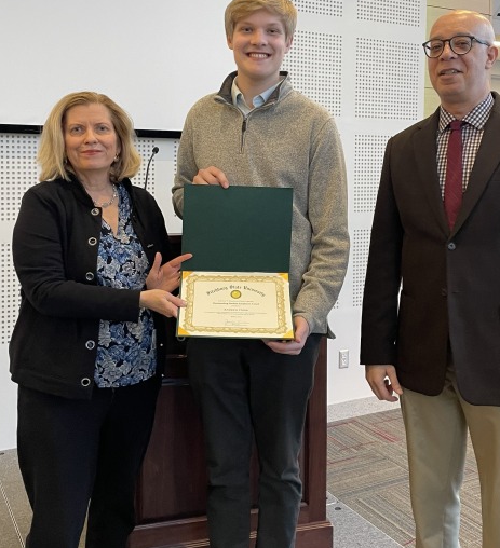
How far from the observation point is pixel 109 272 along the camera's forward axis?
1.70m

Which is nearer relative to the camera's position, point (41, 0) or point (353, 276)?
point (41, 0)

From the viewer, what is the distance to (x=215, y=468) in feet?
6.35

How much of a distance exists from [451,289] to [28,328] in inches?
42.2

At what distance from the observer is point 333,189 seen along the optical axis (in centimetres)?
187

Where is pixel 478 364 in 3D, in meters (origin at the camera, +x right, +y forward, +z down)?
(0.58, 1.63, 0.23)

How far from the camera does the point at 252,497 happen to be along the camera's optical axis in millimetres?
2399

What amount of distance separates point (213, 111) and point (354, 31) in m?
2.64

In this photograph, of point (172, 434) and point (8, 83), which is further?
point (8, 83)

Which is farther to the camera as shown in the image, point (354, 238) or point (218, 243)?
point (354, 238)

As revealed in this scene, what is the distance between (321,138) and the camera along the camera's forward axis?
186 centimetres

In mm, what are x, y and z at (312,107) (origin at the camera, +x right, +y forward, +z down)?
(182, 1909, -483)

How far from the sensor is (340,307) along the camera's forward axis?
14.4 feet

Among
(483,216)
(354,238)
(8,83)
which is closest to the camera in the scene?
(483,216)

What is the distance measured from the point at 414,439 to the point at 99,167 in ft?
3.71

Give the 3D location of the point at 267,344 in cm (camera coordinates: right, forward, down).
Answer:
(5, 178, 19)

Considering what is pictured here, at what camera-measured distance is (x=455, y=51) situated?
1628mm

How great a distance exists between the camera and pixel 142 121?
12.2 feet

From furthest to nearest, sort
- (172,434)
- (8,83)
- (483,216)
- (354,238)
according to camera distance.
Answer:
1. (354,238)
2. (8,83)
3. (172,434)
4. (483,216)

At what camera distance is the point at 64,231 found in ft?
5.45

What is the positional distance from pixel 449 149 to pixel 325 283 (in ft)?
1.60

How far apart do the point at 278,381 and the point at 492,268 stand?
0.66 meters

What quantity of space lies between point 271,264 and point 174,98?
7.33ft
